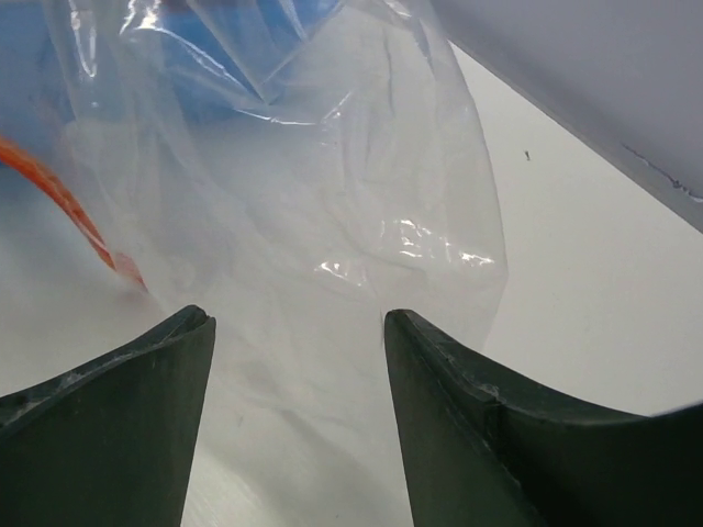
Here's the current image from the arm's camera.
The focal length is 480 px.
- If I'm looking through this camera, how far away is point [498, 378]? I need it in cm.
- 9.3 centimetres
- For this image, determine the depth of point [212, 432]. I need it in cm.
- 29.7 centimetres
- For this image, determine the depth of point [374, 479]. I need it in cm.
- 30.8 centimetres
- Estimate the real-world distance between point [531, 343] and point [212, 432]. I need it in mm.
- 250 millimetres
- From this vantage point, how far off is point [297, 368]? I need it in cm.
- 29.2 centimetres
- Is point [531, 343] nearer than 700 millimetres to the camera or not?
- yep
